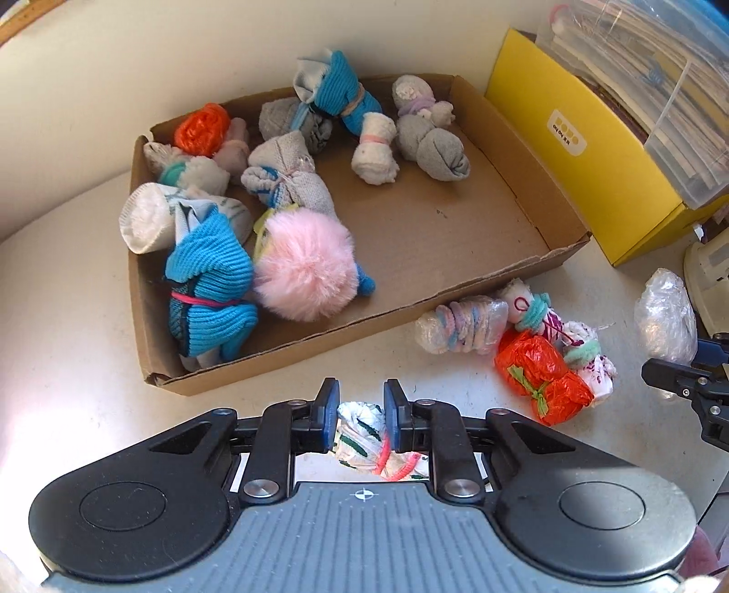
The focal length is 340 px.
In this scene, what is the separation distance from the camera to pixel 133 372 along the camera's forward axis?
0.640ft

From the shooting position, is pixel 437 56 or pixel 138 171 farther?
pixel 437 56

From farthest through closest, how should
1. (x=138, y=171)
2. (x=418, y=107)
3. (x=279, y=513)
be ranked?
(x=418, y=107) → (x=138, y=171) → (x=279, y=513)

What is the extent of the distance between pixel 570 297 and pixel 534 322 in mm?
85

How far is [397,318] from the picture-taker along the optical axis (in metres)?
0.211

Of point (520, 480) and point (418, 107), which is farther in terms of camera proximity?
point (418, 107)

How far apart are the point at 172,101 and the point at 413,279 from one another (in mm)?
274

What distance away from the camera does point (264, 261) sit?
0.579 ft

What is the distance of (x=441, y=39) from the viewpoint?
0.860 ft

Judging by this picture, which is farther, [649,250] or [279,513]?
[649,250]

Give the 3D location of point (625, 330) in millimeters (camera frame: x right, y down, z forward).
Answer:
(245, 16, 257)

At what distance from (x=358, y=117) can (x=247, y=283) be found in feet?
0.576

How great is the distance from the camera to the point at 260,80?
0.810 ft

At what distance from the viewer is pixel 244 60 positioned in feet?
0.736

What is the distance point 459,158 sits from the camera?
253mm

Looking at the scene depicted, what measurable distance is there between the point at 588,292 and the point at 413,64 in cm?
28.9

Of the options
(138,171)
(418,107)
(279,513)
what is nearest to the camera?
(279,513)

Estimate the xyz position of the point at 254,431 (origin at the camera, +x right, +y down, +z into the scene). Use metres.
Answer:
(-0.034, 0.034, 0.090)

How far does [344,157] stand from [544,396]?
0.254 meters

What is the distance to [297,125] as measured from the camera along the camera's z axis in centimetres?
23.6

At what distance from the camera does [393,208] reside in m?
0.267

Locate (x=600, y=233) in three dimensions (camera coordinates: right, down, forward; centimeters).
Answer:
(23.5, -8.1, 28.0)

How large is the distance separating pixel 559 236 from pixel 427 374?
0.562 feet
